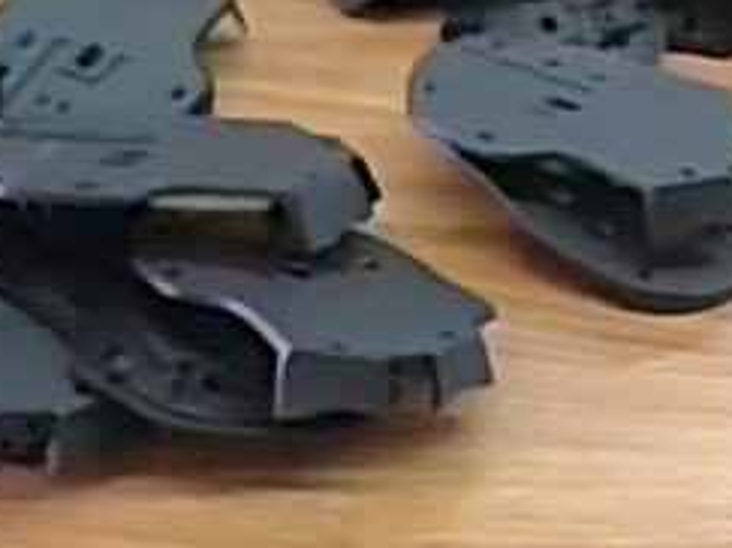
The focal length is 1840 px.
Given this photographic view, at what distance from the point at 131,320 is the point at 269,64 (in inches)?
6.83

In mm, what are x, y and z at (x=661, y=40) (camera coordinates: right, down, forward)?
(101, -80, 629)

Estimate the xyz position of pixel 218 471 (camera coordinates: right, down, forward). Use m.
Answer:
(-0.036, 0.048, 0.457)

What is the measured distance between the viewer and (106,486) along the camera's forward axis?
0.46m

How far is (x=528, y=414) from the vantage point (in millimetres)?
483

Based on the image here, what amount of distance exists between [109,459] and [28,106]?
163 millimetres

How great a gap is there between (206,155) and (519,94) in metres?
0.10

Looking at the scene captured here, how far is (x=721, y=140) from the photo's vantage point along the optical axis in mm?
537

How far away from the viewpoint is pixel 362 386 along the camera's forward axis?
1.490 feet

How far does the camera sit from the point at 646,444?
0.47 m

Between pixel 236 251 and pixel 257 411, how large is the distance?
0.07 metres

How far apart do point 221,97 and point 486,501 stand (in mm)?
206

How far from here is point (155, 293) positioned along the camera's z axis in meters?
0.49

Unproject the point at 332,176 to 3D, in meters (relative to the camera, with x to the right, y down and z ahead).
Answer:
(-0.009, -0.027, 0.518)

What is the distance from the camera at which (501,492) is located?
45.7cm

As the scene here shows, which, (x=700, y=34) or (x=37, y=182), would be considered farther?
(x=700, y=34)

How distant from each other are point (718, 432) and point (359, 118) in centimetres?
17.2

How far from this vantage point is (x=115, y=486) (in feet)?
1.50

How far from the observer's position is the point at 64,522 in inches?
17.76
